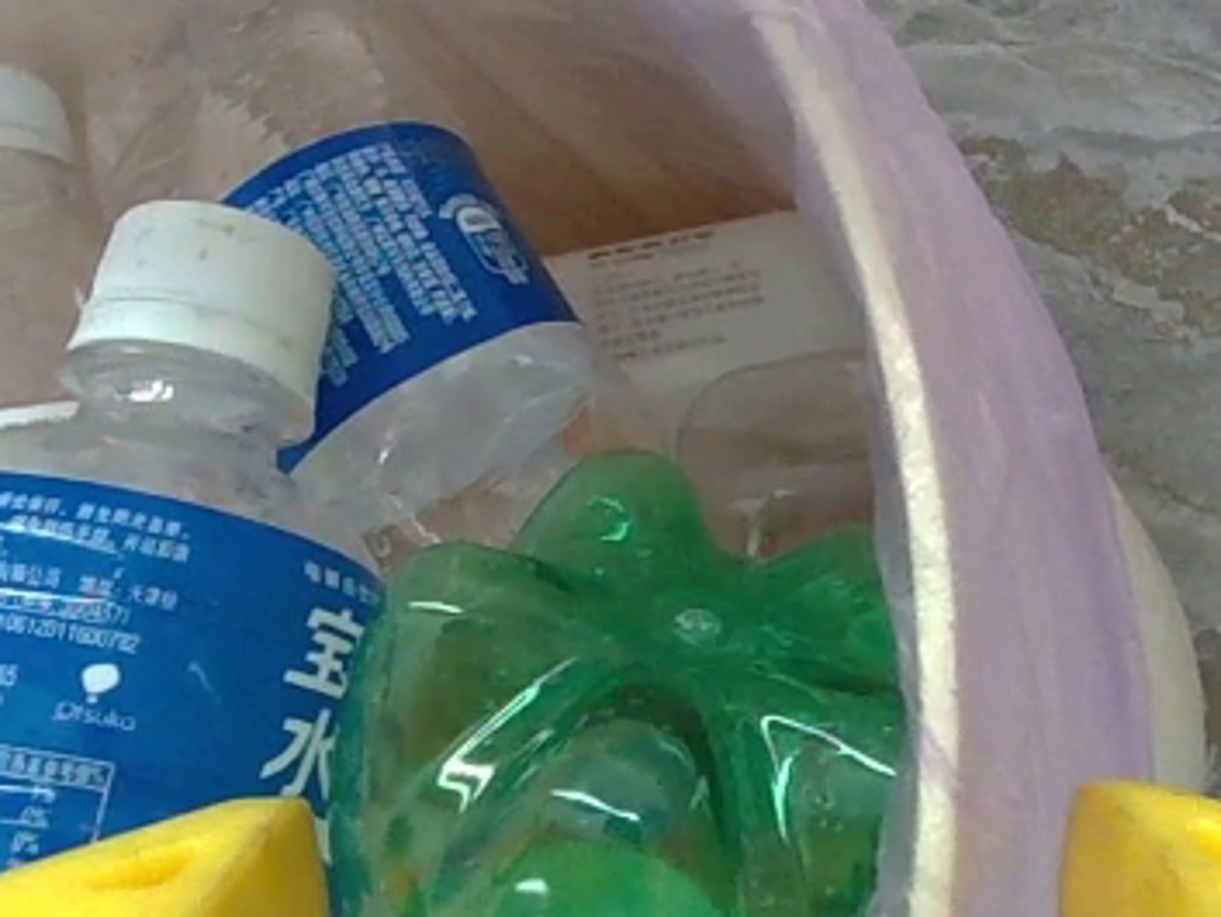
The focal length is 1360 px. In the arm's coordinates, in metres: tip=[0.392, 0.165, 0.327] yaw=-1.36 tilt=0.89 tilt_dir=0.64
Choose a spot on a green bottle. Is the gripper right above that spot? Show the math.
Green bottle: pixel (607, 794)
Spot straight below the gripper: (808, 849)
Gap right in the picture ≈ -0.012 m
Gap up in the picture ≈ 0.005 m
Picture right, in the arm's axes = (cos(yaw), sin(yaw)) = (cos(-1.36), sin(-1.36)) = (0.209, -0.978)
Picture up, in the arm's axes = (-sin(yaw), cos(yaw)) = (0.978, 0.209)
Move = gap right × picture right + gap up × picture up = -0.012 × (0.209, -0.978) + 0.005 × (0.978, 0.209) = (0.002, 0.013) m
Goal = tip + move = (0.392, 0.165) + (0.002, 0.013) = (0.394, 0.178) m
Length of the move = √(0.002² + 0.013²) = 0.013 m
Lined up (within 0.02 m)? 0.013 < 0.02, so yes
